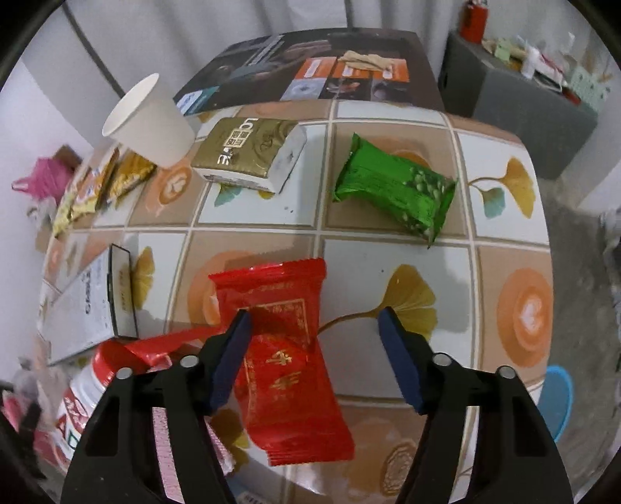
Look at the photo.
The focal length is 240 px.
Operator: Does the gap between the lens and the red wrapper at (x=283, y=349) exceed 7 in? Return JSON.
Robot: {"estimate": false}
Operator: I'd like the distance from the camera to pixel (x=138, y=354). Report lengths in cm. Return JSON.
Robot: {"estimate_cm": 11.3}
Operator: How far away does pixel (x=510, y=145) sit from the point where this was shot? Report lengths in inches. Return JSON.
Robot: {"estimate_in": 5.8}
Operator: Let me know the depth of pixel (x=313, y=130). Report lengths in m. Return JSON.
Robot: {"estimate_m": 0.172}
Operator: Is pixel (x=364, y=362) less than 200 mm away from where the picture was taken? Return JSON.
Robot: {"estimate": true}
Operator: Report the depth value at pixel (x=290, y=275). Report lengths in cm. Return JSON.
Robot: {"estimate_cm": 11.8}
